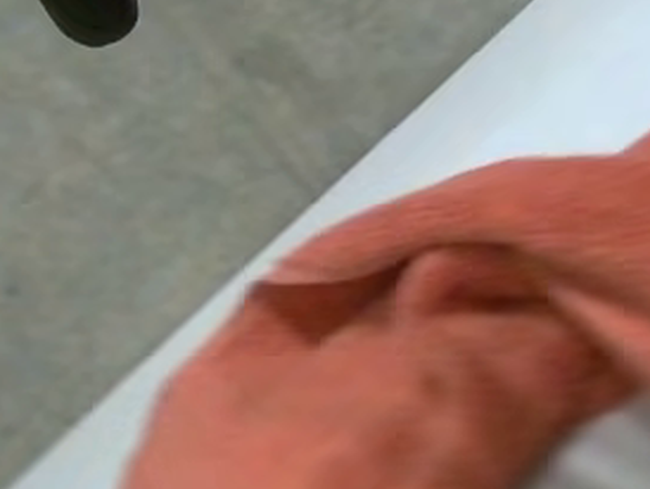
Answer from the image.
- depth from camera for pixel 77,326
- Depth: 675 millimetres.
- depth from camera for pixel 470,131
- Depth: 612 millimetres.
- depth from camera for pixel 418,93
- Depth: 738 millimetres.
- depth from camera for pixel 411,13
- Depth: 729 millimetres.
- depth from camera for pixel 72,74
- Depth: 655 millimetres.
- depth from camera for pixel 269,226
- Depth: 710 millimetres.
